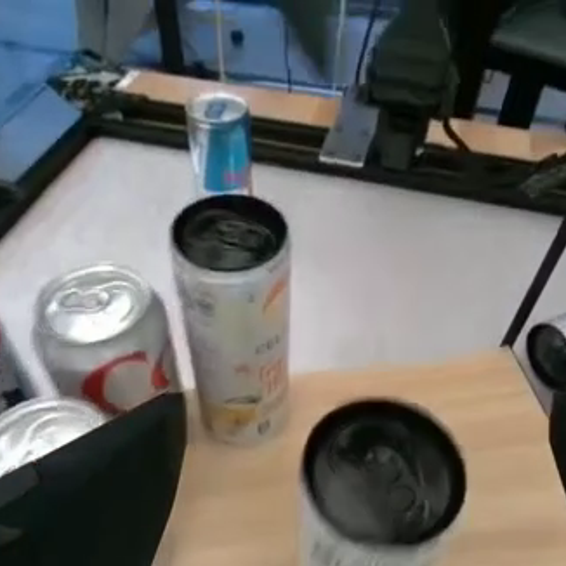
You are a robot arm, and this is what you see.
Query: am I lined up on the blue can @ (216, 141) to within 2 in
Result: no
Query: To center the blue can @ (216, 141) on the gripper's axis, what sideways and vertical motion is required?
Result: left 3.6 in; up 1.4 in
